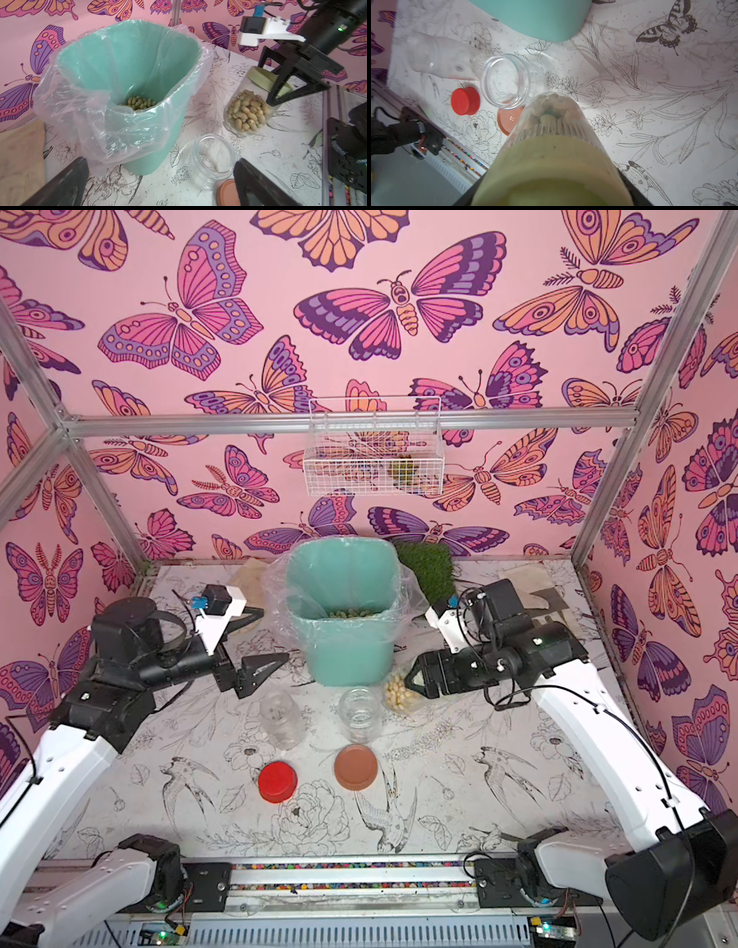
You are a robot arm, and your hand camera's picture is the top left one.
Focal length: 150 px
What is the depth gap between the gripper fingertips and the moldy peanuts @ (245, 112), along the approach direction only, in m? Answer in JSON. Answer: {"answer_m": 0.188}
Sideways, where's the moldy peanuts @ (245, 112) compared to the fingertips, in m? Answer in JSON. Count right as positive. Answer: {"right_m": 0.175}
